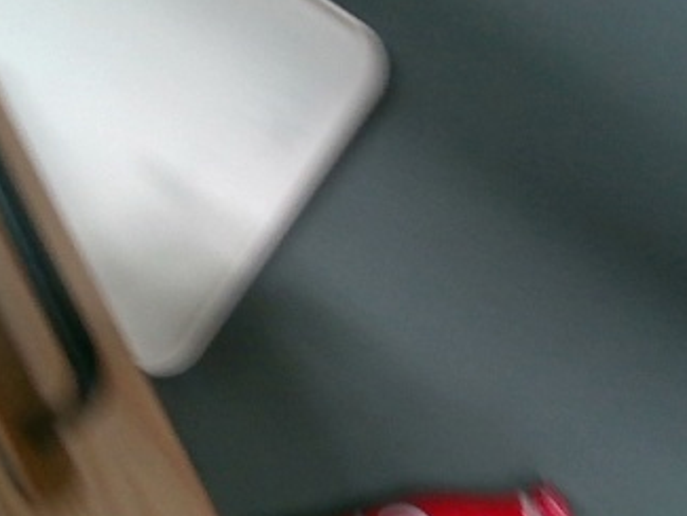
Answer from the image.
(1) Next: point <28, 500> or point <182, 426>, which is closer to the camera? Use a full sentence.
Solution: Weighing point <28, 500> against point <182, 426> for camera distance, the nearer is point <28, 500>.
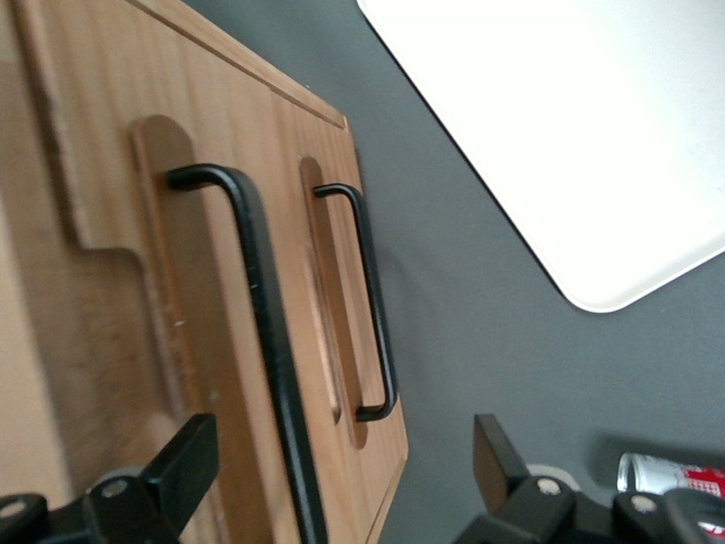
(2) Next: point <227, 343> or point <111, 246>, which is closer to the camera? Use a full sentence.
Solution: Weighing point <227, 343> against point <111, 246> for camera distance, the nearer is point <111, 246>.
